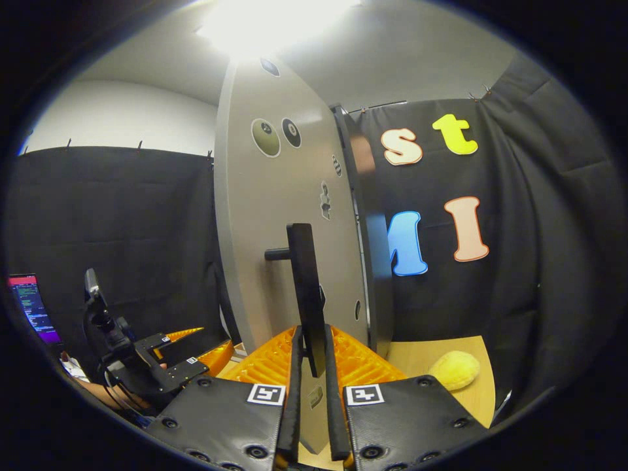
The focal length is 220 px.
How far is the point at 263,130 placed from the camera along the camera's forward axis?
0.134 m

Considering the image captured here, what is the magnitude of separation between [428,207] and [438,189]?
9.9 cm

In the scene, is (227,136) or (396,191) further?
(396,191)

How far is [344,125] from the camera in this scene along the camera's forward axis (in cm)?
39.9

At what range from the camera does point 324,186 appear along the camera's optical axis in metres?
0.243

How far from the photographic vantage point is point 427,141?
0.759 metres

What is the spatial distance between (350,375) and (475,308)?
89.2 cm

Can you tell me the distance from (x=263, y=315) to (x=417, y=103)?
1.213 metres

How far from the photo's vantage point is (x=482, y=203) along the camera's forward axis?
637 millimetres

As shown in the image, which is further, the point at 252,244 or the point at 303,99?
the point at 303,99

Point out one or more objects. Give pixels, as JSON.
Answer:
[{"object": "yellow plush toy", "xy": [456, 369]}]

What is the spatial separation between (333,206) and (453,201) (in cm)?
69.7

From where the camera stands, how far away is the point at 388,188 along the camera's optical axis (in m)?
0.820

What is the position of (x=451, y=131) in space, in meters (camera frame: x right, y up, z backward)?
(0.633, 0.555, -0.704)

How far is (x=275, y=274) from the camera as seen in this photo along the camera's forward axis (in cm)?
12.7

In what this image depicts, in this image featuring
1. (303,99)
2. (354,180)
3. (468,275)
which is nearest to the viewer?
(303,99)

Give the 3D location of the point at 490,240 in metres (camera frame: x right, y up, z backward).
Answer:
(0.697, -0.016, -0.613)

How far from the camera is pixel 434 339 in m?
0.680
